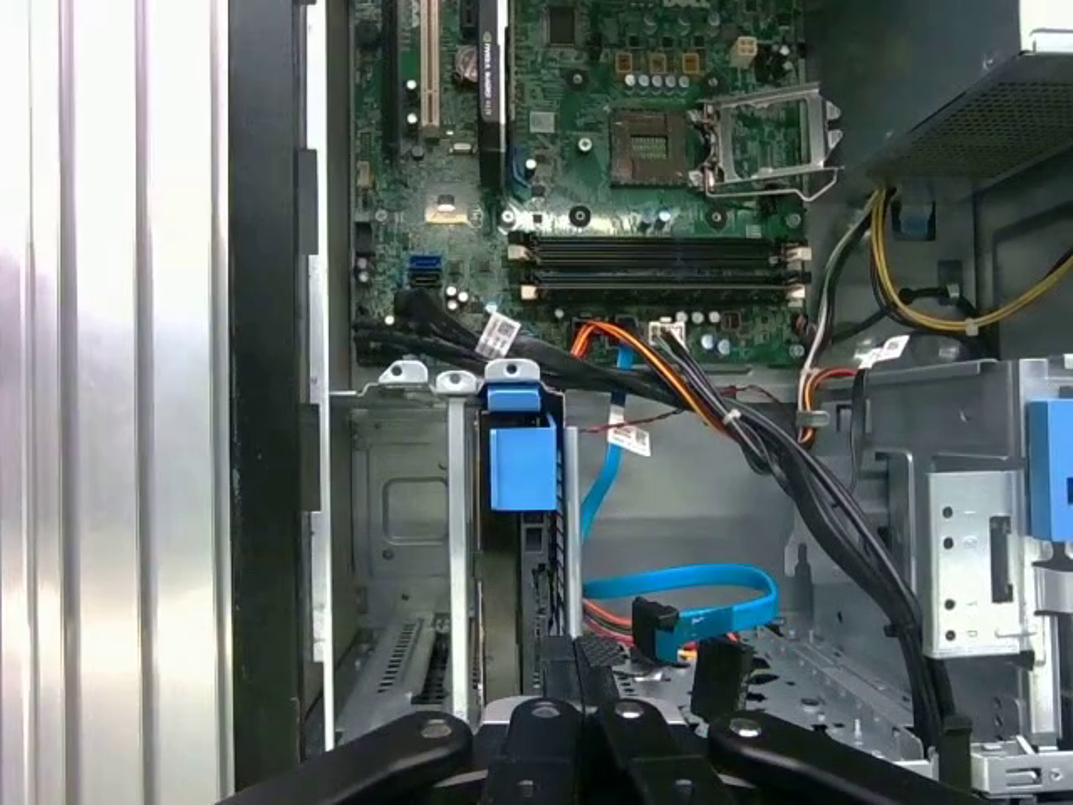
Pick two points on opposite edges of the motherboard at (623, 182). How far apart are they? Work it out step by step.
True span ≈ 22.7 cm
Edges: (354, 182), (785, 182)
Span in the image = 785 - 354 = 431 px
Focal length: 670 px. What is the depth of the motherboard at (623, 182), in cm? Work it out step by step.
Distance from the camera = focal length × true span / span in the image = 670 × 22.7 / 431 = 35.3 cm
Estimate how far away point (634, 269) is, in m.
0.351
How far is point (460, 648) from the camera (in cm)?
21.1
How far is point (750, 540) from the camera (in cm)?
37.7
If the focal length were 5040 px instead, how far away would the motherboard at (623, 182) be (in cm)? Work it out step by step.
Distance from the camera = focal length × true span / span in the image = 5040 × 22.7 / 431 = 265.4 cm
